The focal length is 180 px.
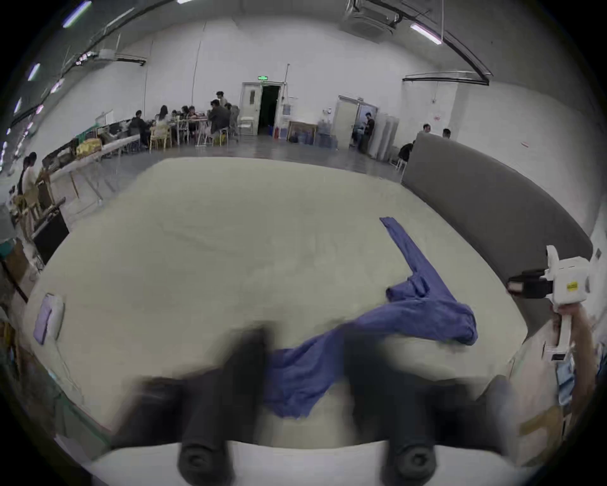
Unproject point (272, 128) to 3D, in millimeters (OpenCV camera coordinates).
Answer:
(-1209, -4395, 5895)

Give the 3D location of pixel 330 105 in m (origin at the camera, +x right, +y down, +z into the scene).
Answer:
(0.998, -5.101, 5.337)

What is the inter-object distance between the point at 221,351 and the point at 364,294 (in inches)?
12.74

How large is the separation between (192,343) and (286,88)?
7.28m

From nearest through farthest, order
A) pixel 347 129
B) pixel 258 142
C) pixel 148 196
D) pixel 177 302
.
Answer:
1. pixel 177 302
2. pixel 148 196
3. pixel 258 142
4. pixel 347 129

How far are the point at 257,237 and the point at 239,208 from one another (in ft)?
0.57

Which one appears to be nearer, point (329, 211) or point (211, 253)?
point (211, 253)

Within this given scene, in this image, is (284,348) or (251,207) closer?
(284,348)

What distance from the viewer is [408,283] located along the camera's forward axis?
0.41 meters

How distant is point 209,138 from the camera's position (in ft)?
12.38

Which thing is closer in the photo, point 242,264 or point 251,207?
point 242,264

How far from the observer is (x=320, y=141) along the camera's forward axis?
558.8 cm

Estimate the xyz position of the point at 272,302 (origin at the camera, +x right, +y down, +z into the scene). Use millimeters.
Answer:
(-63, 118, 344)

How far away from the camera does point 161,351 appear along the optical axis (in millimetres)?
210

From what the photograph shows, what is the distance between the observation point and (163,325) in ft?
0.81

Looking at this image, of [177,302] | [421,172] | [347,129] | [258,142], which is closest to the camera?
[177,302]

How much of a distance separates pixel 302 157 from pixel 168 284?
4.12 meters

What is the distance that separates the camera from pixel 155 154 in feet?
10.12

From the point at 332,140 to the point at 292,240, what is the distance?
624.8 centimetres

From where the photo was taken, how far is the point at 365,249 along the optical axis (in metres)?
0.53

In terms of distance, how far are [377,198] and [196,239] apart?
888 mm

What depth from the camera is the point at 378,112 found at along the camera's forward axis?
5.50 meters

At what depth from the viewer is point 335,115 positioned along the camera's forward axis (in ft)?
18.45
